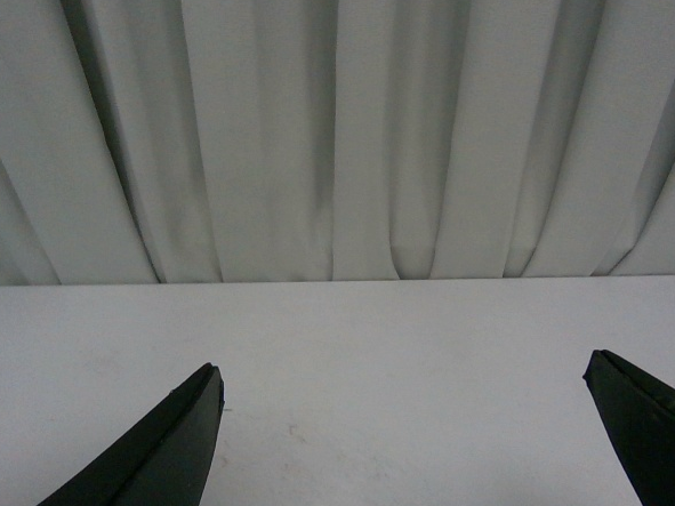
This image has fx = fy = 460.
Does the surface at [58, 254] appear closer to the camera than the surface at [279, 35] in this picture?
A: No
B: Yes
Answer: A
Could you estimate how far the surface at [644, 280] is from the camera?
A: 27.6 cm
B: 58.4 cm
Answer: B
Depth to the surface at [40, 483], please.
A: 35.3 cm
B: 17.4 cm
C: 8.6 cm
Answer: A
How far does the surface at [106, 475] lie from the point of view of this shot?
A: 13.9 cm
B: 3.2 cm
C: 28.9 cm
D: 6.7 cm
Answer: D
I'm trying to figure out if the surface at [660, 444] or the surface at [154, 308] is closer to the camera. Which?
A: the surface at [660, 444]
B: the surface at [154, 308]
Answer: A
